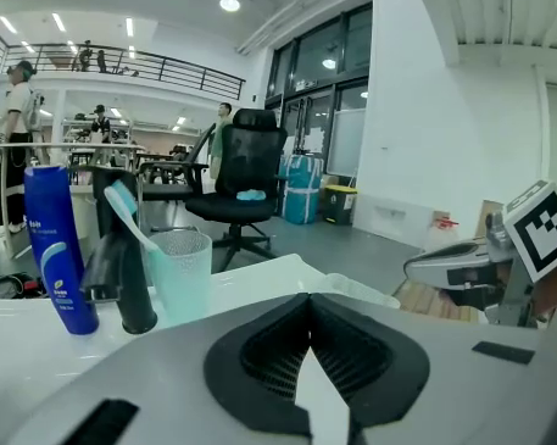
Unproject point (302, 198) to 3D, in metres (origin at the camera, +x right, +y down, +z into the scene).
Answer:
(0.302, -0.305, 2.267)

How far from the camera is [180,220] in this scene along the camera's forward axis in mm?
2055

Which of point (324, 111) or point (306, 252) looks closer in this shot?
point (306, 252)

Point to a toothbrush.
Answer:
(120, 202)

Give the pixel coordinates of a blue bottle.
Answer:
(55, 249)

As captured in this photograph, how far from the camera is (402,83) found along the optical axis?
1.71m

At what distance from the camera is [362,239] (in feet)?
6.67

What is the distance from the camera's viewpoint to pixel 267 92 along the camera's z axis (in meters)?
4.56

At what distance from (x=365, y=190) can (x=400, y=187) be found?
1.710 feet

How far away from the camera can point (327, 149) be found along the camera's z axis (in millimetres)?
3246

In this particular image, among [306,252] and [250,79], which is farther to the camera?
[250,79]

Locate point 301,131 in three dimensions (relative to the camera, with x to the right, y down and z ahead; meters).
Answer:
(0.466, -1.981, 3.663)

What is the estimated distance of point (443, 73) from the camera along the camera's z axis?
1.27m

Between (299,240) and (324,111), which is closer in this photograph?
(299,240)

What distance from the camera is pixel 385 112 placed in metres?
2.00

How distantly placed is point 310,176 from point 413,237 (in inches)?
58.10

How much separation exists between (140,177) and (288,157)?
1693 millimetres

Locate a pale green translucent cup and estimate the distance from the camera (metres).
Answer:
[184, 273], 0.192 metres

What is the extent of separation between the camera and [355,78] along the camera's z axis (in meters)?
2.46

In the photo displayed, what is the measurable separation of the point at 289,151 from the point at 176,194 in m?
3.35
